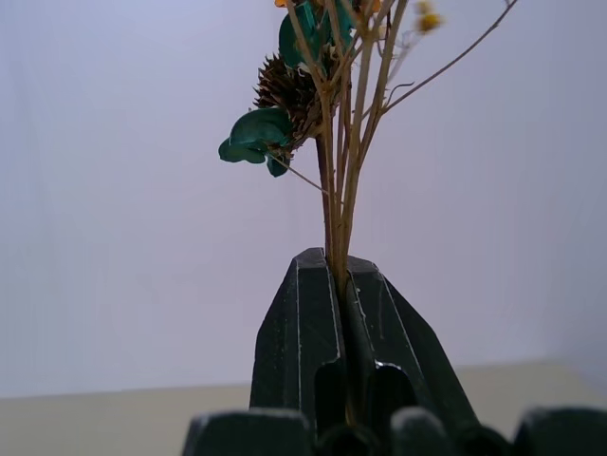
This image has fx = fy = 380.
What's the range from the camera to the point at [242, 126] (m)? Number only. 0.102
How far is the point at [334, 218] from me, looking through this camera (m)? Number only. 0.084
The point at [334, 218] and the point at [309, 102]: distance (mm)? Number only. 32
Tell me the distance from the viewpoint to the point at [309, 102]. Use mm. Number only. 95
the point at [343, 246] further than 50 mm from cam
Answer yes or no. Yes.
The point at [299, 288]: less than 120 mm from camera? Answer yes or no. Yes.
